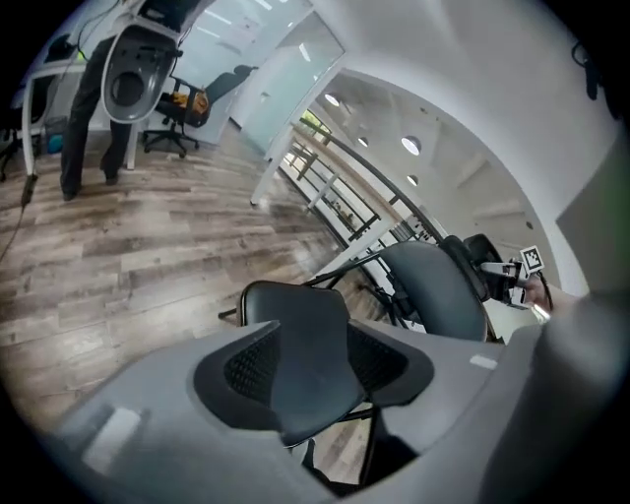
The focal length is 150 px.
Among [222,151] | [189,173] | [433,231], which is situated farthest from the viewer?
[222,151]

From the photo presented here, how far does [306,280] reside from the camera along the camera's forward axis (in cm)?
109.4

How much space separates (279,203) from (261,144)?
173.0 centimetres

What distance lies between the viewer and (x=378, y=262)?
71.57 inches

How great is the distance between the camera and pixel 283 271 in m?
1.003

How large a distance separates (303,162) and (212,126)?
151.7cm

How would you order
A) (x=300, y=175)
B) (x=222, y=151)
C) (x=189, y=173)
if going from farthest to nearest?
(x=300, y=175)
(x=222, y=151)
(x=189, y=173)

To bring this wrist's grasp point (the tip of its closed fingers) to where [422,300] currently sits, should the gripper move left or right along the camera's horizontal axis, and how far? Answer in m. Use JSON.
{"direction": "right", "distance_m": 0.308}

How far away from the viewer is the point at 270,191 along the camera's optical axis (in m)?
1.681

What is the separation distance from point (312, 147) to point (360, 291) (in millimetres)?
1378

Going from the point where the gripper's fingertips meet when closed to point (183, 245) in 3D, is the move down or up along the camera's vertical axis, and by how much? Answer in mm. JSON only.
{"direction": "up", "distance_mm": 78}

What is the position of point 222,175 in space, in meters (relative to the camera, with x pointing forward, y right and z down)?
(1.272, -0.923, -0.755)

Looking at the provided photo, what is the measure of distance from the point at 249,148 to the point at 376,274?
303.5 cm

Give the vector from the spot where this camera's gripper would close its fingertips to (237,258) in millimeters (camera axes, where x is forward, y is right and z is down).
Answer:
(725, -468, -3)

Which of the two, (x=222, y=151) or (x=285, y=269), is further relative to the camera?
(x=222, y=151)

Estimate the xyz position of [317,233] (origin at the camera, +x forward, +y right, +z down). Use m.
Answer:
(1.708, 0.038, -0.190)

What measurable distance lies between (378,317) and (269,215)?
1.501 metres

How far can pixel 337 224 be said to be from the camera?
2.072 meters

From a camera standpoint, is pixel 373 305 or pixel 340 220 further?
pixel 340 220

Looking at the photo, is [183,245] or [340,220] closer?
[183,245]

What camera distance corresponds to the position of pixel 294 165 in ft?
8.009

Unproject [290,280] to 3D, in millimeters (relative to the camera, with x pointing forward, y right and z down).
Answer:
(998, -160, 206)

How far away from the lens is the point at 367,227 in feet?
6.111

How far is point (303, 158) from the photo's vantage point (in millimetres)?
2352

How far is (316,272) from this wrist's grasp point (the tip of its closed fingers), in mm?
1127

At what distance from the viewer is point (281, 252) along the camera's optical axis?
111.4 centimetres

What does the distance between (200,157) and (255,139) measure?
1631mm
